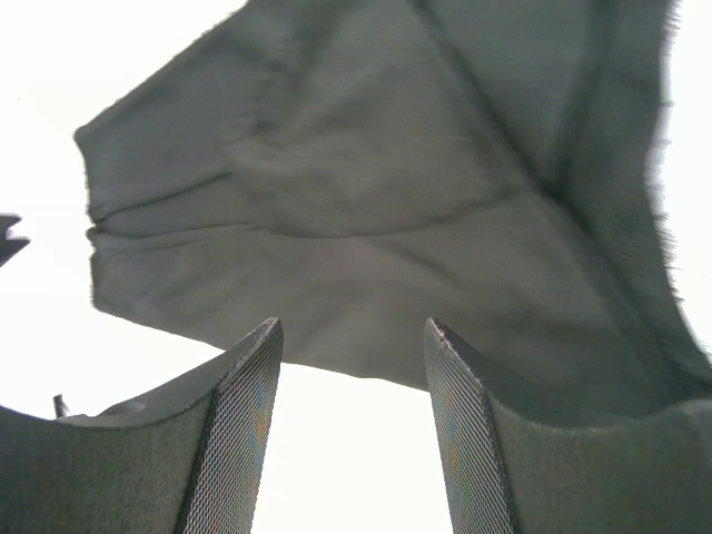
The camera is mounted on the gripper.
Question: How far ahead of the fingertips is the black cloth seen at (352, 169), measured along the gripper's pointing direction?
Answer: 11.5 centimetres from the fingertips.

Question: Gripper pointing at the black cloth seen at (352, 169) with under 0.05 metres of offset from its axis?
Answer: yes

